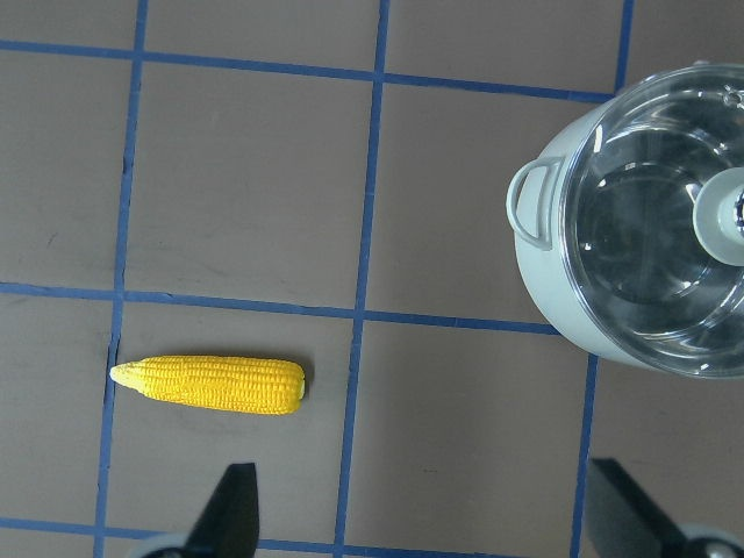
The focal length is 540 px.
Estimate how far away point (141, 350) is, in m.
0.536
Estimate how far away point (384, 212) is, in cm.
53.9
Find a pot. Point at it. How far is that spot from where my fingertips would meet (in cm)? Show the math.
Where the fingertips would meet: at (416, 473), depth: about 16.0 cm
Pot: at (626, 212), depth: about 50.1 cm
Forward = object depth - fingertip depth = 50.1 - 16.0 = 34.1 cm
Right of the fingertips: about 22.0 cm
Down from the fingertips: about -12.0 cm
Total distance = sqrt(forward^2 + right^2 + down^2) = sqrt(34.1^2 + 22.0^2 + (-12.0)^2) = 42.3 cm
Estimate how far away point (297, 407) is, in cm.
51.2
